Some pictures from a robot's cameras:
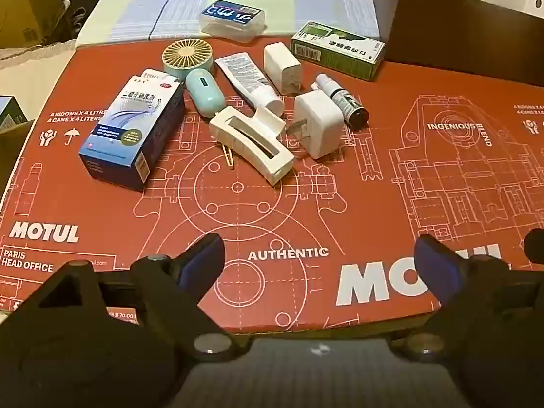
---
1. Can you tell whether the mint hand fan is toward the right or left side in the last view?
Left.
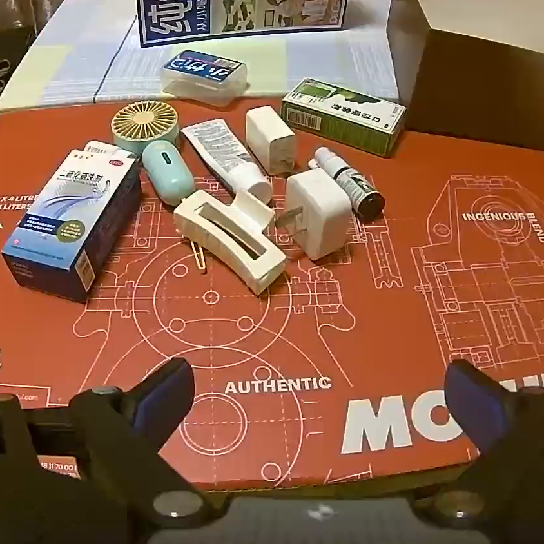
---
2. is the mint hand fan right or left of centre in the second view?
Left.
